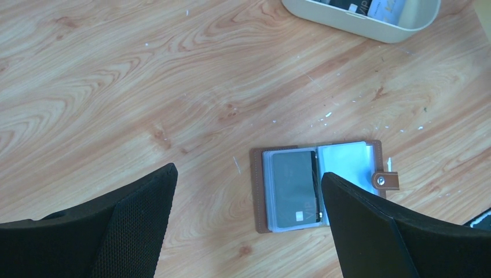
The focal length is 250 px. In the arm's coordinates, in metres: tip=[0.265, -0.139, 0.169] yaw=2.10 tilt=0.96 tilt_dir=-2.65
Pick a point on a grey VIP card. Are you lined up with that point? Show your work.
Grey VIP card: at (293, 164)
Where the gripper would land, going straight down: (242, 168)
Offset right in the image ≈ 0.059 m
Offset up in the image ≈ 0.006 m
Image right, in the arm's axes = (cos(yaw), sin(yaw)) = (cos(2.10), sin(2.10)) = (-0.505, 0.863)
Image up, in the arm's axes = (-sin(yaw), cos(yaw)) = (-0.863, -0.505)
Move = offset right × image right + offset up × image up = 0.059 × (-0.505, 0.863) + 0.006 × (-0.863, -0.505) = (-0.035, 0.048) m
Goal = tip + move = (0.265, -0.139) + (-0.035, 0.048) = (0.230, -0.091) m
Length of the move = √((-0.035)² + 0.048²) = 0.059 m
Lined up (within 0.02 m)? 0.059 ≥ 0.02, so no
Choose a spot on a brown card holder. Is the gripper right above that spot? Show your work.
Brown card holder: at (384, 179)
Where the gripper would land, going straight down: (242, 168)
Offset right in the image ≈ 0.162 m
Offset up in the image ≈ -0.009 m
Image right, in the arm's axes = (cos(yaw), sin(yaw)) = (cos(2.10), sin(2.10)) = (-0.505, 0.863)
Image up, in the arm's axes = (-sin(yaw), cos(yaw)) = (-0.863, -0.505)
Move = offset right × image right + offset up × image up = 0.162 × (-0.505, 0.863) + (-0.009) × (-0.863, -0.505) = (-0.074, 0.144) m
Goal = tip + move = (0.265, -0.139) + (-0.074, 0.144) = (0.191, 0.005) m
Length of the move = √((-0.074)² + 0.144²) = 0.162 m
Lined up (within 0.02 m)? 0.162 ≥ 0.02, so no
